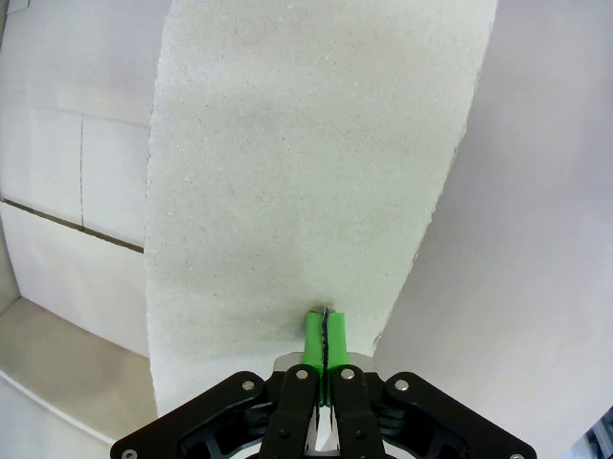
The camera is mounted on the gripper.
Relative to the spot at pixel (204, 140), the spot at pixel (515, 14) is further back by 0.04 metres.
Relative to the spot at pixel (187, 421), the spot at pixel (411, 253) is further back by 0.05 metres.
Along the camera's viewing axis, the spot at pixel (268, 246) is 0.13 metres out.
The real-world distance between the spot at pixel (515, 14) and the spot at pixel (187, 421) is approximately 0.24 metres.
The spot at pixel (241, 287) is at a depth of 0.14 metres.
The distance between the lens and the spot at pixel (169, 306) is 0.14 metres.
